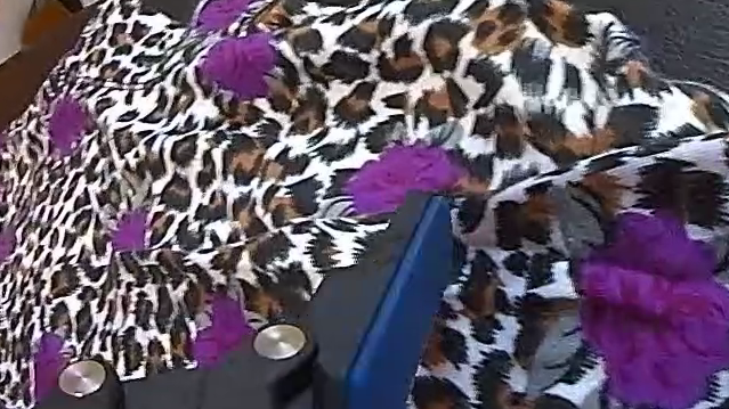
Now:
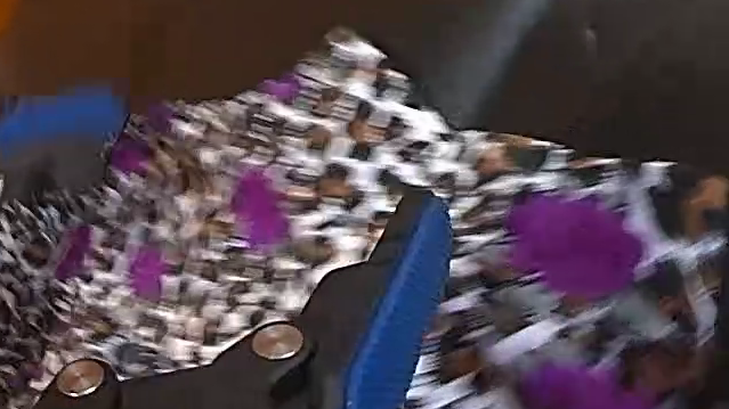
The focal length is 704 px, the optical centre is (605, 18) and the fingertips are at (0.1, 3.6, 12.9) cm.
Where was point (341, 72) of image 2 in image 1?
[104, 15]
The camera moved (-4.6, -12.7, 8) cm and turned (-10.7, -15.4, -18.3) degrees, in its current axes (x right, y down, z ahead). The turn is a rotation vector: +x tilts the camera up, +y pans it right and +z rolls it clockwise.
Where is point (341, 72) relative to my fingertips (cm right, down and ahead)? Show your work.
Same point in image 1: (104, 15)
Lens distortion: too large to triangulate
Depth by eye ≈ 22.1 cm
Right of the camera ≈ -8.7 cm
Down from the camera ≈ 1.8 cm
Offset = (right, down, depth) - fingertips = (-8.7, 1.8, 22.1) - (0.1, 3.6, 12.9) = (-8.8, -1.8, 9.2) cm
Would closing now pinch that exact spot? no
